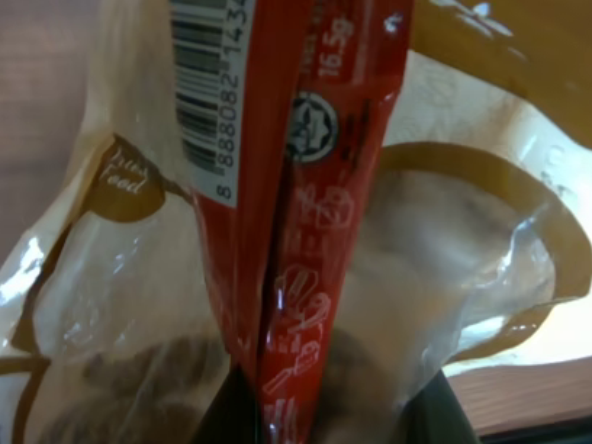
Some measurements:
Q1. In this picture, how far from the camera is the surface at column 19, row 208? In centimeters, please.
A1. It's about 29.9 centimeters away.

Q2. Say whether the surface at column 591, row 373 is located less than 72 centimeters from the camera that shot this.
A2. Yes

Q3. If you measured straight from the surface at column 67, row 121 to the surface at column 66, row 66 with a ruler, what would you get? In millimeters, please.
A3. approx 31 millimeters

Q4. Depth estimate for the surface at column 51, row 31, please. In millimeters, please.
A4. It's roughly 263 millimeters from the lens.

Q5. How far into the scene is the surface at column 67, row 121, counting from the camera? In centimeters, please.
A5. Maybe 28.2 centimeters.

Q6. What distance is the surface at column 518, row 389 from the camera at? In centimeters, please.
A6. Roughly 40.3 centimeters.

